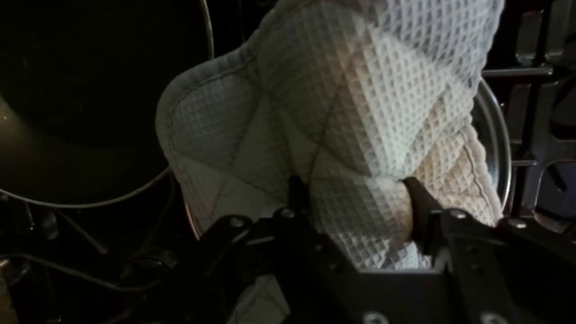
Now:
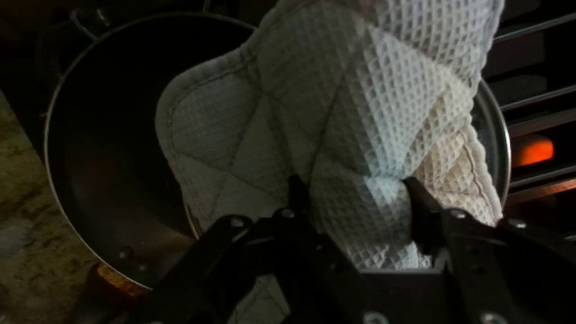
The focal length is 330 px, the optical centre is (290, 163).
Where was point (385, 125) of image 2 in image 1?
moved
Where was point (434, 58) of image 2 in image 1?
moved
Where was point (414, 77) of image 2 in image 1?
moved
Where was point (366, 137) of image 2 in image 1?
moved
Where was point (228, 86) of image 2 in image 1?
moved
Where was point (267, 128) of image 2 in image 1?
moved
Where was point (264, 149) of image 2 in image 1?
moved
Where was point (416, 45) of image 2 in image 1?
moved
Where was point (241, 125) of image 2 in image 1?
moved
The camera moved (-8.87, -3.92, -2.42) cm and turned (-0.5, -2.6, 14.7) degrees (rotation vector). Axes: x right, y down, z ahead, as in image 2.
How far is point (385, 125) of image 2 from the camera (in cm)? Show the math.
In image 1: it moved, so can't triangulate
Depth ≈ 12.8 cm
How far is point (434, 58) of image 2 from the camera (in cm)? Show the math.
In image 1: it moved, so can't triangulate
Depth ≈ 12.7 cm
